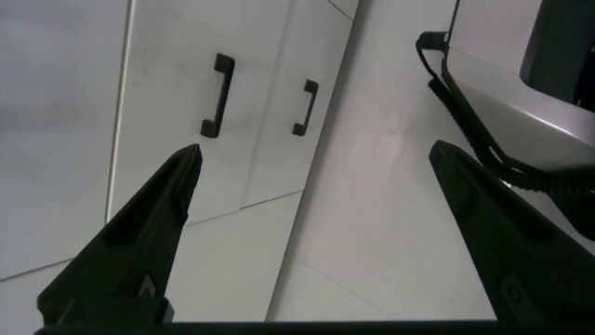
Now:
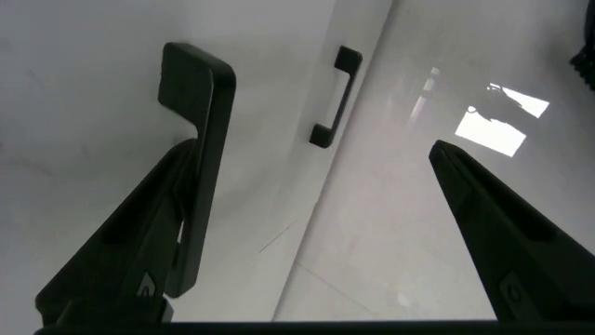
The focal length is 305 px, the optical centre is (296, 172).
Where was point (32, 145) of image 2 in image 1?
[193, 84]
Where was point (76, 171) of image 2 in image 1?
[200, 97]
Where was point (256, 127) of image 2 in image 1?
[259, 107]
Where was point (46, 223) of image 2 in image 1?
[190, 111]
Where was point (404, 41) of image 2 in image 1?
[354, 86]
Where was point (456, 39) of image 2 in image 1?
[383, 83]
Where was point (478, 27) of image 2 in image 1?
[394, 75]
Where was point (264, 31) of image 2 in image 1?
[263, 64]
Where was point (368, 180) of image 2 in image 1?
[339, 178]
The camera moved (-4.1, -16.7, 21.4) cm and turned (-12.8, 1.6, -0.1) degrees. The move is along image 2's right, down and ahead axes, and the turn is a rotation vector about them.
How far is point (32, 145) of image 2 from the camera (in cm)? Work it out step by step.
In image 1: (193, 84)
Lens distortion: small
Without the rotation = (193, 84) rotated by (12.8, -1.6, 0.1) degrees = (173, 2)
Shift in y = 2 - 145 = -143 px
Pixels from centre = 2 - 172 = -170 px
Depth = (focal length · move down - pixels from centre · move ahead) / shift = (305 · (-16.7) - (-170) · 21.4) / (-143) = (-5093.5 - (-3638)) / (-143) = -1455.5 / (-143) = 10.2 cm
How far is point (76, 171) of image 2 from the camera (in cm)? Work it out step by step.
In image 1: (200, 97)
Lens distortion: small
Without the rotation = (200, 97) rotated by (12.8, -1.6, 0.1) degrees = (182, 18)
Shift in y = 18 - 171 = -153 px
Pixels from centre = 18 - 172 = -154 px
Depth = (focal length · move down - pixels from centre · move ahead) / shift = (305 · (-16.7) - (-154) · 21.4) / (-153) = (-5093.5 - (-3295.6)) / (-153) = -1797.9 / (-153) = 11.8 cm
